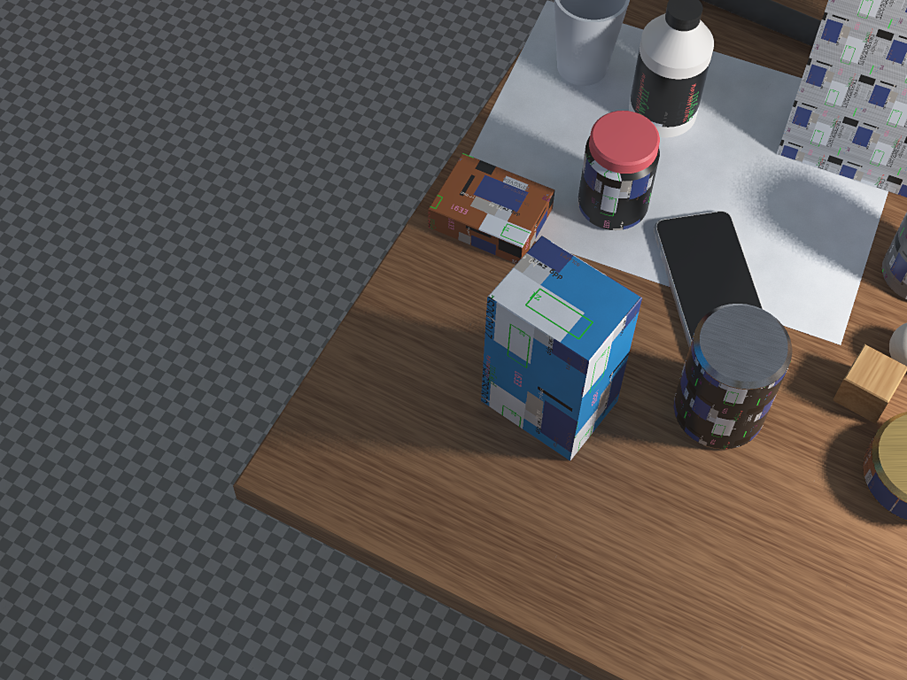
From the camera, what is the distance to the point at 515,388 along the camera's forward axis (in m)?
1.104

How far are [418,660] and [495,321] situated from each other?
0.816 meters

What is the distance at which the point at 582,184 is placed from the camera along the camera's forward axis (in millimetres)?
1227

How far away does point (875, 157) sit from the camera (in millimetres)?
1245

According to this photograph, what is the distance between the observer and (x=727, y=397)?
1067mm

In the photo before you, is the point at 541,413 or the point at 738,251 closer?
the point at 541,413

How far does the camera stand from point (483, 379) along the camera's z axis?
1131 mm

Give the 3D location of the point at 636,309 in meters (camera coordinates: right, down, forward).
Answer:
(0.132, -0.022, 1.031)

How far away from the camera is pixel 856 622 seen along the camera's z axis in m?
1.073

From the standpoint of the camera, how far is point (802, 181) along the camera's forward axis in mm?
1279

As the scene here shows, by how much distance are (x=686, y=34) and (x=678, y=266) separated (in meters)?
0.195

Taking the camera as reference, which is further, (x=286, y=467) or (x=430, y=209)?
(x=430, y=209)

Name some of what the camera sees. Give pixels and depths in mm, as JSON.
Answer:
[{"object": "block", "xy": [870, 383], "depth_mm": 1132}, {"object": "can", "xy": [732, 375], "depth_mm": 1053}]

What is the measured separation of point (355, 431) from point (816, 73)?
0.485m

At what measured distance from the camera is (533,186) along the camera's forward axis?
4.058 feet

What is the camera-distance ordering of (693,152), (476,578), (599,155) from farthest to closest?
(693,152) → (599,155) → (476,578)

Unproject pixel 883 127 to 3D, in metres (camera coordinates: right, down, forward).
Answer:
(0.365, -0.180, 1.212)

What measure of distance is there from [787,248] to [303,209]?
0.991 m
